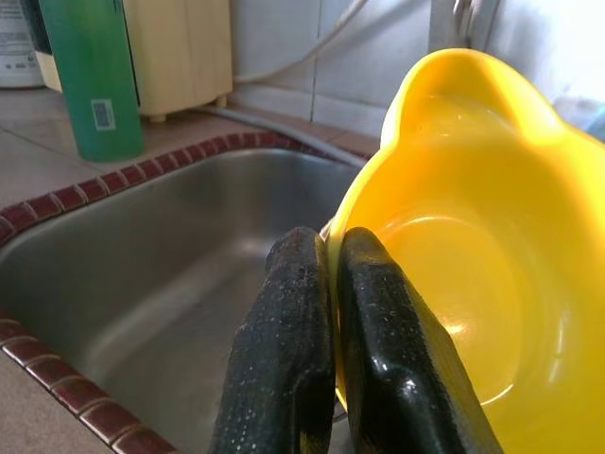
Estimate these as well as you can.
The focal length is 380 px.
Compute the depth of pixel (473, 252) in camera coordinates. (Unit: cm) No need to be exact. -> 15 cm.
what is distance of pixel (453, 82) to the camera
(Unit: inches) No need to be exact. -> 5 in.
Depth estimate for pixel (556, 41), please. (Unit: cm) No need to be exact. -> 34 cm.
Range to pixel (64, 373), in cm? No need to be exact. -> 16 cm.
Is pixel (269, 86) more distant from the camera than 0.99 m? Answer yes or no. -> No.
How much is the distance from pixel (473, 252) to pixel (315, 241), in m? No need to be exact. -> 0.09 m.
